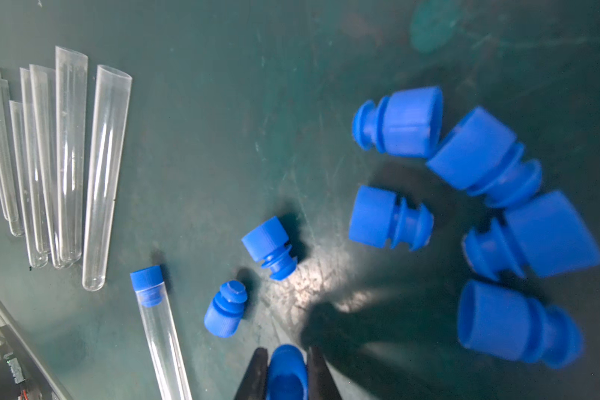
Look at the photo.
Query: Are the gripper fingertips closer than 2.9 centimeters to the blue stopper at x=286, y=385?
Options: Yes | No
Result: Yes
